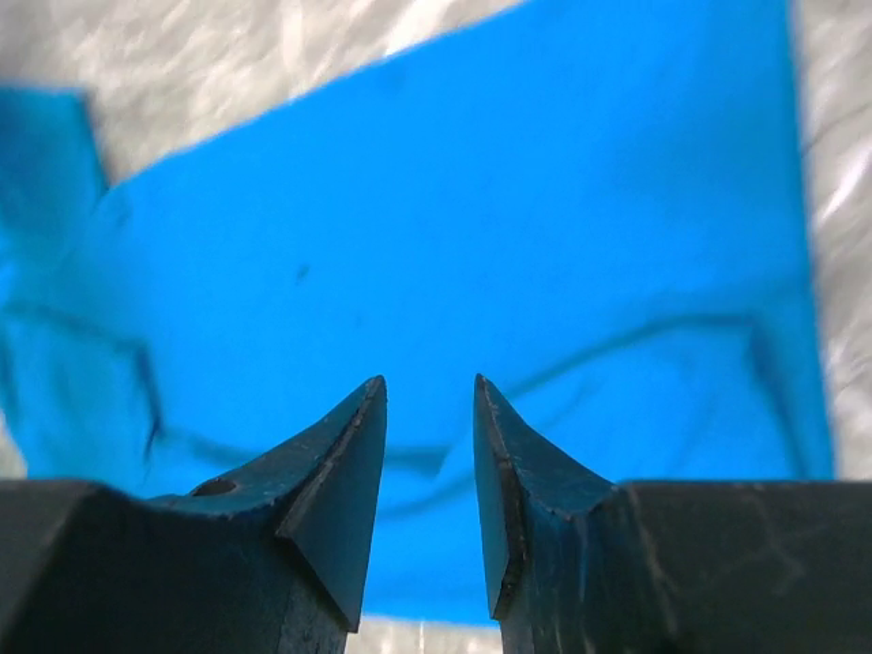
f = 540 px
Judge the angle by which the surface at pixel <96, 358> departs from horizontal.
0 deg.
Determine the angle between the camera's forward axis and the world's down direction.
29 deg.
